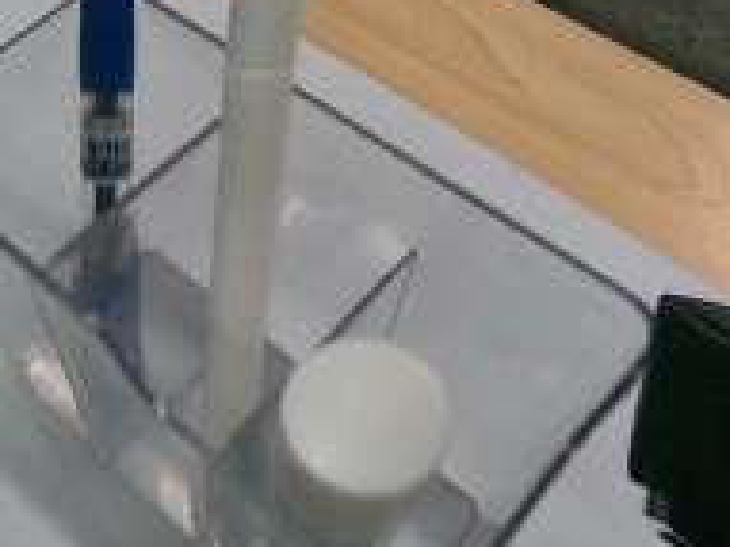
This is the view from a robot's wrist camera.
[request] is the surface at [223, 5] nearer to camera compared to the blue pen seen at [105, 40]
[reply] no
[request] Tell me how far into the scene the short white cylinder seen at [365, 434] sits, measured from the camera. A rough figure will do.
[reply] 12 centimetres
[request] Estimate how far from the lens the white pen seen at [257, 131] is. A rough figure will do.
[reply] 15 centimetres
[request] The surface at [586, 158] is how far from the camera? A rough figure will do.
[reply] 33 centimetres
[request] Tell me the distance from the viewpoint to the surface at [533, 476]. A rough figure will do.
[reply] 15 centimetres
